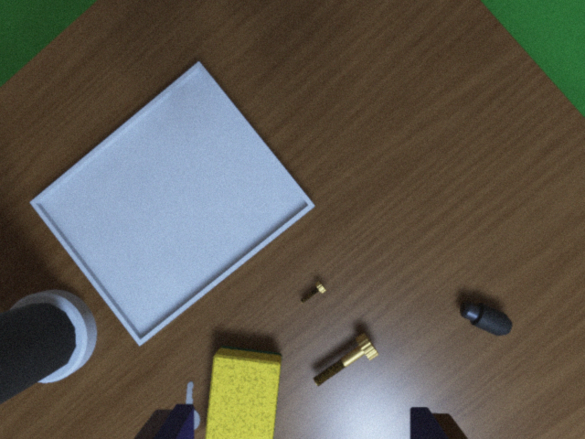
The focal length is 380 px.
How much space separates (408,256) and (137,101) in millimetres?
318

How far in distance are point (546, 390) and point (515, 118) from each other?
0.873 feet

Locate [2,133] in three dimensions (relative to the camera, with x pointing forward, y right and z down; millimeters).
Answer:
(404, -306, -91)

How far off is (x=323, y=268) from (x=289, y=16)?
25.7 centimetres

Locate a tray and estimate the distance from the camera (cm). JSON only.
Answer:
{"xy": [171, 203], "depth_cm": 39.0}

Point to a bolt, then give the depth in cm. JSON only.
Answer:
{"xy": [313, 292], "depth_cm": 37.6}

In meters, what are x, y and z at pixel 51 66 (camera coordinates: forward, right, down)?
(0.401, -0.252, -0.160)

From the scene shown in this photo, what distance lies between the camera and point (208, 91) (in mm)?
388

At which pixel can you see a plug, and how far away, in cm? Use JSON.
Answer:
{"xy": [486, 318], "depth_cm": 35.2}

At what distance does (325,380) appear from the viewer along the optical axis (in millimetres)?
371

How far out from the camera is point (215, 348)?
1.279 ft

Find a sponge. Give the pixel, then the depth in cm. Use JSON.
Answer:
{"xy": [243, 394], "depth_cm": 36.0}

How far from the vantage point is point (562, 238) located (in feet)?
1.216

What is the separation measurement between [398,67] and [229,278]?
270 mm

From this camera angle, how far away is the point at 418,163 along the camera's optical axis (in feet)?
1.243

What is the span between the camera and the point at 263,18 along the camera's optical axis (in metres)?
0.388

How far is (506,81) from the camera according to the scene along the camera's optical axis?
1.227 ft

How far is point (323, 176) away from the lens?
1.260ft
